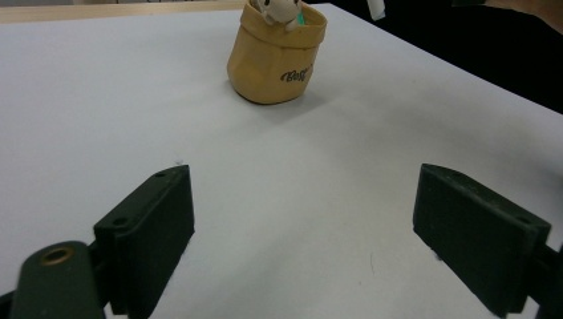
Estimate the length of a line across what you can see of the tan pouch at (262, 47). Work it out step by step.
Real span ≈ 7.3 cm
Opposite edges: (235, 40), (312, 62)
Span in pixels = √((312 - 235)² + (62 - 40)²) = 80 px
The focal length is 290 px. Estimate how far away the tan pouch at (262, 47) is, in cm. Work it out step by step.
Distance = focal length × real span / span in pixels = 290 × 7.3 / 80 = 26.5 cm
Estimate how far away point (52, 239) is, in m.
0.146
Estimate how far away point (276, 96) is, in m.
0.272
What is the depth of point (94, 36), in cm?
30.4
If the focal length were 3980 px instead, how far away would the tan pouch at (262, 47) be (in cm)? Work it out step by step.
Distance = focal length × real span / span in pixels = 3980 × 7.3 / 80 = 363.2 cm
